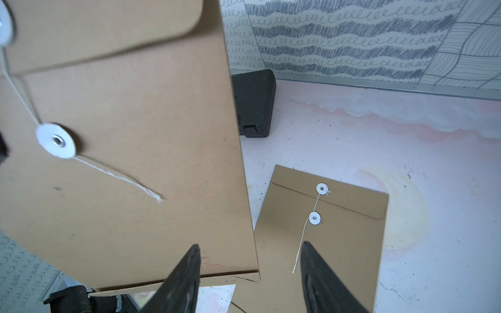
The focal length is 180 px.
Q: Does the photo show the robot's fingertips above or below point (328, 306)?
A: In the photo, the robot's fingertips are above point (328, 306).
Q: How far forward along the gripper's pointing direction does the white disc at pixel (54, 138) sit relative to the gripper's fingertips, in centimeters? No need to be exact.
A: About 4 centimeters.
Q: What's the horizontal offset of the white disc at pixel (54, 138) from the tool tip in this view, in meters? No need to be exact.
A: About 0.13 meters left, I think.
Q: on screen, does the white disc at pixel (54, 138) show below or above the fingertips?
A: The white disc at pixel (54, 138) appears above the fingertips in the picture.
